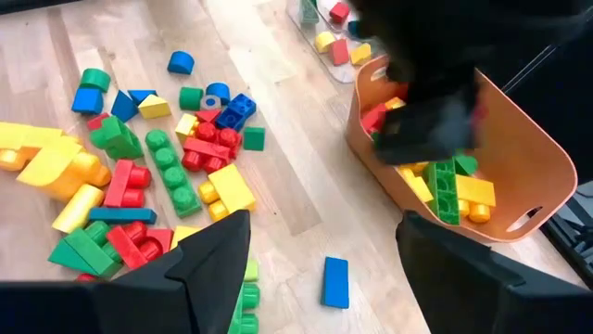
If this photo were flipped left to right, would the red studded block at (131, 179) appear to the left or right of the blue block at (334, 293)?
right
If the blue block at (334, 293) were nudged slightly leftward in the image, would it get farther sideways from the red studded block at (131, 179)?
no
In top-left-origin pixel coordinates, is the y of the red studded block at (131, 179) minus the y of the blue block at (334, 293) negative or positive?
negative
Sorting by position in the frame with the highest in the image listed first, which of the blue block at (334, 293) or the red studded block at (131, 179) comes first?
the red studded block
